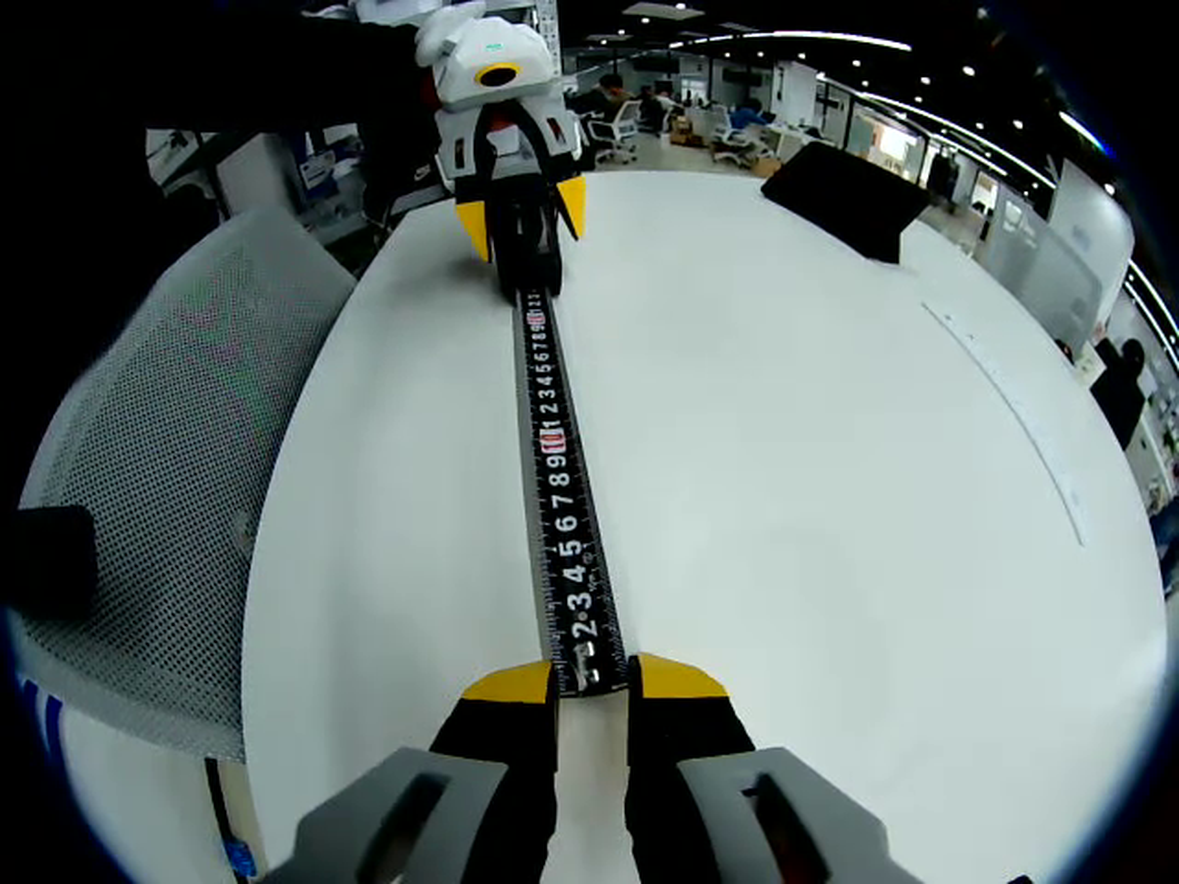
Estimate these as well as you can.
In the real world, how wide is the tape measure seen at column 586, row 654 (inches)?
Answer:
Close to 1.0 in.
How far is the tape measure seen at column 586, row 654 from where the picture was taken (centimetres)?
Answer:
Estimated at 11.5 cm.
